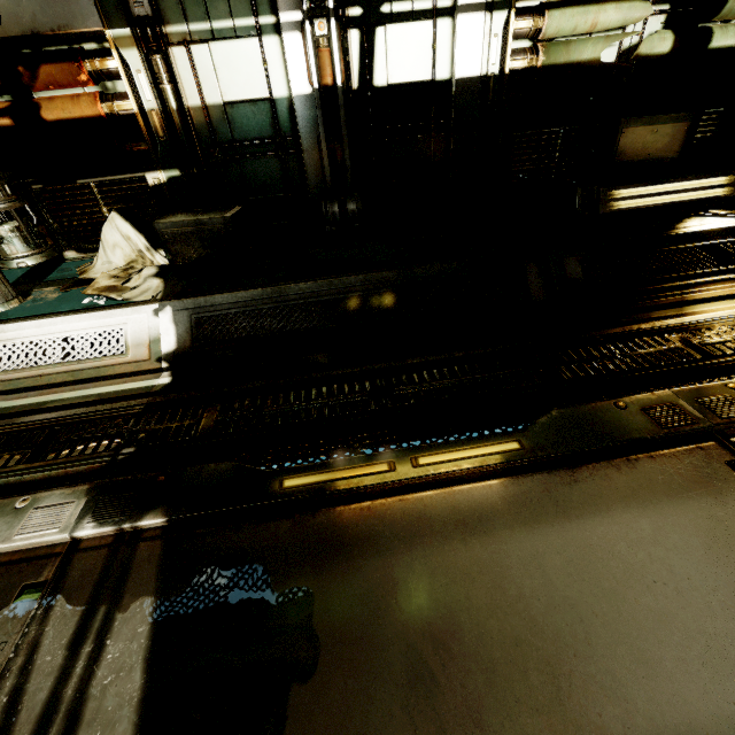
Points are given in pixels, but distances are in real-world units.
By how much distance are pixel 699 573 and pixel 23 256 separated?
16.4 feet

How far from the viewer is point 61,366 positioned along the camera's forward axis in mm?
3139

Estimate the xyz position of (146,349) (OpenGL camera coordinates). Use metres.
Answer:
(-1.92, 0.15, -3.19)

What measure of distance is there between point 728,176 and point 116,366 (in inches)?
255

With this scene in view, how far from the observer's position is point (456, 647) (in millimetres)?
1413

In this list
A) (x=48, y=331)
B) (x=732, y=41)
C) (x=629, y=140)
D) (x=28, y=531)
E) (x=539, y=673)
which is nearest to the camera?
(x=539, y=673)

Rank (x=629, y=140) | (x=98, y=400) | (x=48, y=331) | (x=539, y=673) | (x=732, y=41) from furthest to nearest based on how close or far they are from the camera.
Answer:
(x=732, y=41) > (x=629, y=140) > (x=48, y=331) > (x=98, y=400) > (x=539, y=673)

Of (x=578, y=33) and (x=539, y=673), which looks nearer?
(x=539, y=673)

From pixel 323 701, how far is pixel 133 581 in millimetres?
1041

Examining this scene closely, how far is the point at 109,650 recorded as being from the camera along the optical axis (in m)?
1.51

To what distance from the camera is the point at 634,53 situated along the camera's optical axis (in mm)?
4117

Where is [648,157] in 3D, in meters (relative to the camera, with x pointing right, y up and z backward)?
(3.01, 2.25, -3.95)

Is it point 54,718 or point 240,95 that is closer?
point 54,718

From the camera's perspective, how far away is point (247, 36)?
12.1 feet

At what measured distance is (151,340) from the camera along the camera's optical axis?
320 cm

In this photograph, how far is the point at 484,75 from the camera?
162 inches

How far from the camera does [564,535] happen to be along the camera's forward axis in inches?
67.8

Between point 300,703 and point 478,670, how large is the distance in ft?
2.15

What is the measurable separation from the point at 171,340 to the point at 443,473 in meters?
2.57

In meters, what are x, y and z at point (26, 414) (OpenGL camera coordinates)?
(-2.64, -0.36, -2.85)

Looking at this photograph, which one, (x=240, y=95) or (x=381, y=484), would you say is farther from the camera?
(x=240, y=95)

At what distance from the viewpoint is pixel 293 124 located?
13.6ft

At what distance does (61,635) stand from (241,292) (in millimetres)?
2519
